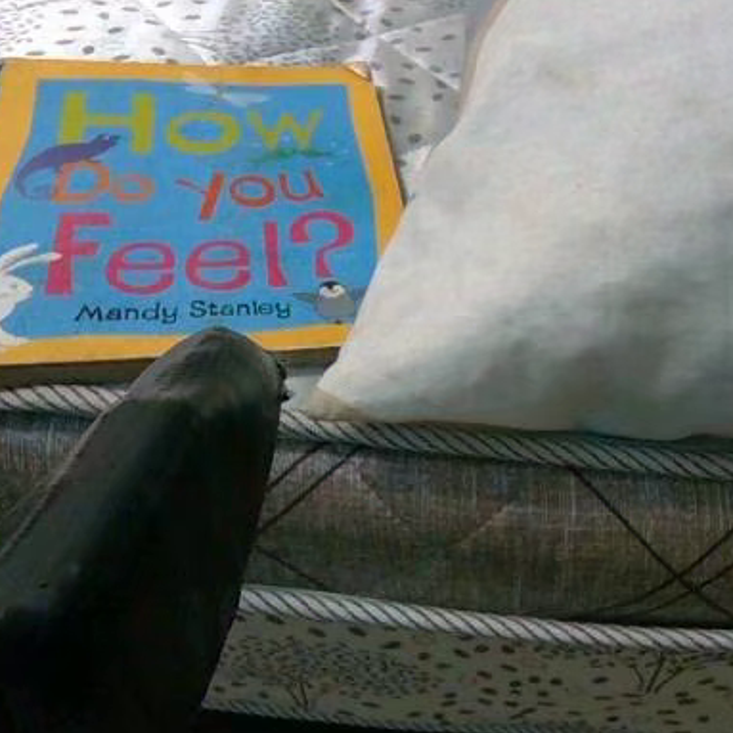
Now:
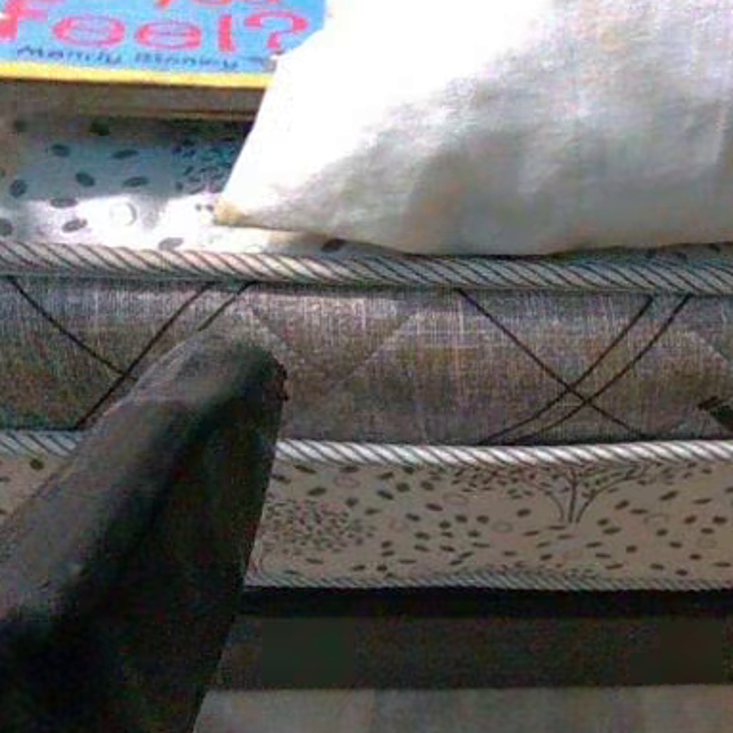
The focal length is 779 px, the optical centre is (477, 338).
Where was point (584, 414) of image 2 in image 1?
[688, 601]
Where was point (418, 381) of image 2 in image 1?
[522, 558]
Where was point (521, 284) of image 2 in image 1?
[638, 469]
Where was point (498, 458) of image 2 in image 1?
[588, 633]
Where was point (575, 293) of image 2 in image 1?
[691, 481]
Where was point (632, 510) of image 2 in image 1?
[715, 686]
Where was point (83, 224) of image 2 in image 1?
hidden
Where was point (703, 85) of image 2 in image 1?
out of view
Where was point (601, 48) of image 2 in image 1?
out of view
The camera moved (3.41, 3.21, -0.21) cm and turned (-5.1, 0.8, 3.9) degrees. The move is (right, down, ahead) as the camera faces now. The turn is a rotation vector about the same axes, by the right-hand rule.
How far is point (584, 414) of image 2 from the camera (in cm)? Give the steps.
Match in image 1: (688, 601)
Lens distortion: small
Corrected for the turn = (688, 601) rotated by (5.1, -0.8, -3.9) degrees = (686, 511)
Parallax in x = 686 - 584 = 102 px
Pixels from centre = 686 - 477 = 209 px
Depth = (focal length · move right - pixels from centre · move ahead) / parallax = (779 · 3.41 - 209 · (-0.21)) / 102 = (2656.39 - (-43.89)) / 102 = 2700.28 / 102 = 26.5 cm
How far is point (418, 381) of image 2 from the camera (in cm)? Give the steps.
Match in image 1: (522, 558)
Lens distortion: small
Corrected for the turn = (522, 558) rotated by (5.1, -0.8, -3.9) degrees = (522, 482)
Parallax in x = 522 - 418 = 104 px
Pixels from centre = 522 - 477 = 45 px
Depth = (focal length · move right - pixels from centre · move ahead) / parallax = (779 · 3.41 - 45 · (-0.21)) / 104 = (2656.39 - (-9.45)) / 104 = 2665.84 / 104 = 25.6 cm
